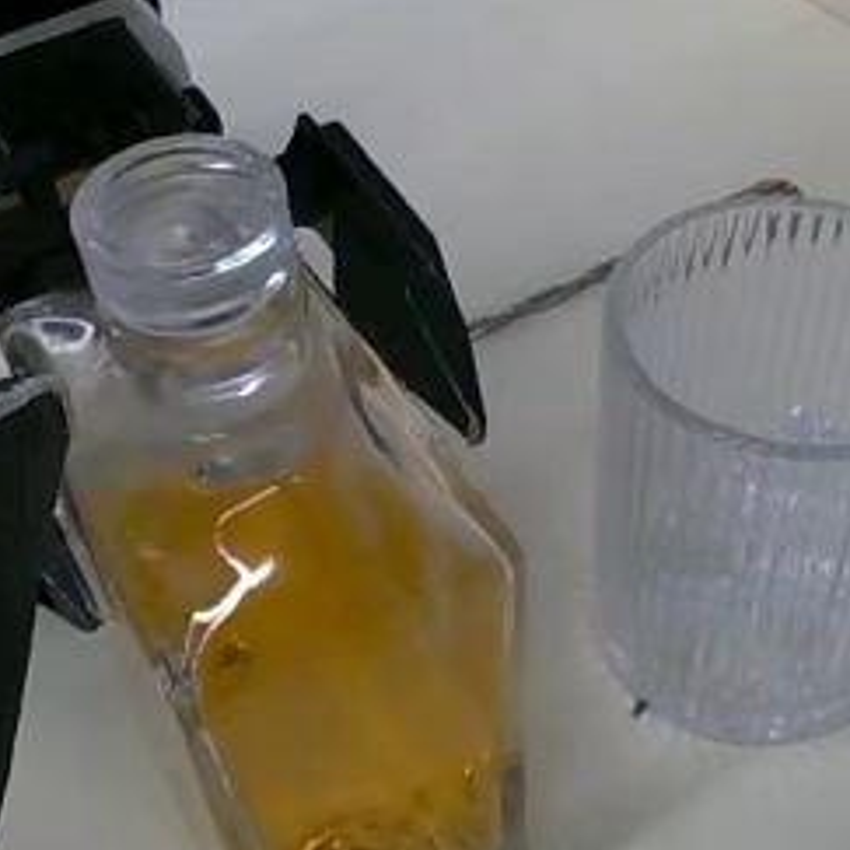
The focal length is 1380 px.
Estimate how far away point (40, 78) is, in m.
0.26
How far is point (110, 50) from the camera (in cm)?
26.1
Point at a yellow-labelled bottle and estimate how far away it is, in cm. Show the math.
Location: (309, 575)
Edge pixels: (129, 626), (467, 483)
Size in the image = √((467 - 129)² + (626 - 483)²) = 367 px
Physical size ≈ 5.2 cm
Distance = focal length × physical size / size in the image = 1380 × 5.2 / 367 = 19.6 cm
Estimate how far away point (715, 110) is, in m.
0.45
